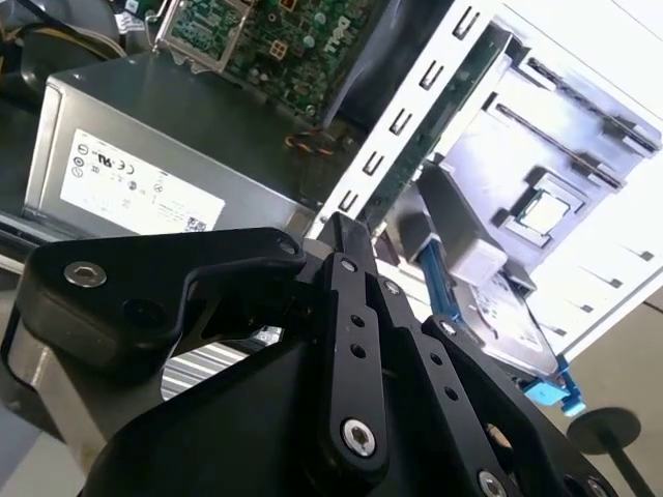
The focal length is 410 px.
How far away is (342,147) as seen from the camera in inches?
10.93

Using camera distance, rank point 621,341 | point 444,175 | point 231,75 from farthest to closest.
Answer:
1. point 621,341
2. point 444,175
3. point 231,75

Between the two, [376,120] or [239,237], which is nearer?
[239,237]

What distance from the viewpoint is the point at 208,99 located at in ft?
0.873

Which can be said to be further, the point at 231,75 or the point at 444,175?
the point at 444,175

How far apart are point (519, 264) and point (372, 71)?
0.975 feet

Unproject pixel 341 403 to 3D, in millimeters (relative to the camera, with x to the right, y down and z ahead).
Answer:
(2, 25, 66)

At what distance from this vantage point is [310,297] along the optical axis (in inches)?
4.33

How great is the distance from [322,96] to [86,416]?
0.300m

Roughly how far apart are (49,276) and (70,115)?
0.164m

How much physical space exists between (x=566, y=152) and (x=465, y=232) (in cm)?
16.2

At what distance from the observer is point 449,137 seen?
27.3 centimetres

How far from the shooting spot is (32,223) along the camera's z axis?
0.217 m

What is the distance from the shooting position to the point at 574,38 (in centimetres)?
31.1

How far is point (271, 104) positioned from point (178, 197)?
149 mm

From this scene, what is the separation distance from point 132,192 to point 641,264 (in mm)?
475

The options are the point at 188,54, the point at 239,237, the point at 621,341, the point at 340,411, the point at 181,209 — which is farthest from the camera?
the point at 621,341

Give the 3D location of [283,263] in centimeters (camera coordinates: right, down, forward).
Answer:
(-1.2, 0.4, 10.5)

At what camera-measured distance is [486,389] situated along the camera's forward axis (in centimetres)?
9.8

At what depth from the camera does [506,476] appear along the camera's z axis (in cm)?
6.7

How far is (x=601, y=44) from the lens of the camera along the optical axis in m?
0.313

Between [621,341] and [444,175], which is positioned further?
[621,341]

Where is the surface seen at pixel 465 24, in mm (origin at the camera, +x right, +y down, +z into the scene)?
(52, -87, 158)
